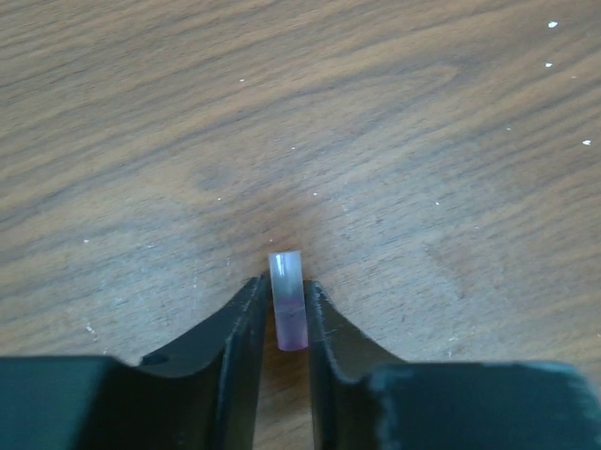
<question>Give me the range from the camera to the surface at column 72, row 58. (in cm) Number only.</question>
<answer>14.9</answer>
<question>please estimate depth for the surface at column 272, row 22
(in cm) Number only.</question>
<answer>15.3</answer>
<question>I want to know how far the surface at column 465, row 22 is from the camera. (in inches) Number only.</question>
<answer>6.2</answer>
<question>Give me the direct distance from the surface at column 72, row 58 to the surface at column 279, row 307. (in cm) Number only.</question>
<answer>13.2</answer>
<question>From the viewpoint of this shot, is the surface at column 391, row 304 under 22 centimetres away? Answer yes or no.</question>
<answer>Yes.</answer>
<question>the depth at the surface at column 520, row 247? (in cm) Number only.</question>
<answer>15.5</answer>
